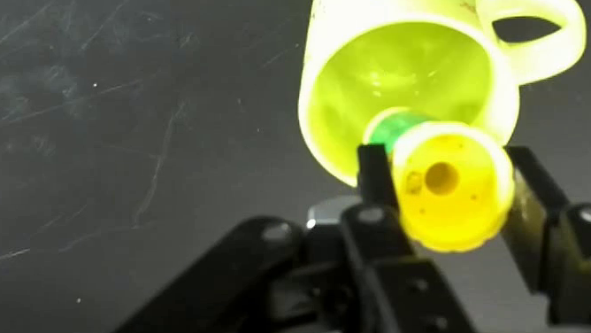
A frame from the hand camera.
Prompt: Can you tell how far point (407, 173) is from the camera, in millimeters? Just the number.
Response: 162

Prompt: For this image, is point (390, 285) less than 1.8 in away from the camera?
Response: no

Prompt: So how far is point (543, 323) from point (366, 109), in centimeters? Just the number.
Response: 26.1

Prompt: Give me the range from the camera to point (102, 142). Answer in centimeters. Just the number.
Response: 39.5

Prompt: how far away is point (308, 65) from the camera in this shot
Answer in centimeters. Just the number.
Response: 26.0

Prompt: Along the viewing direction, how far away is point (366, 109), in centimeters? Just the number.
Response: 31.1

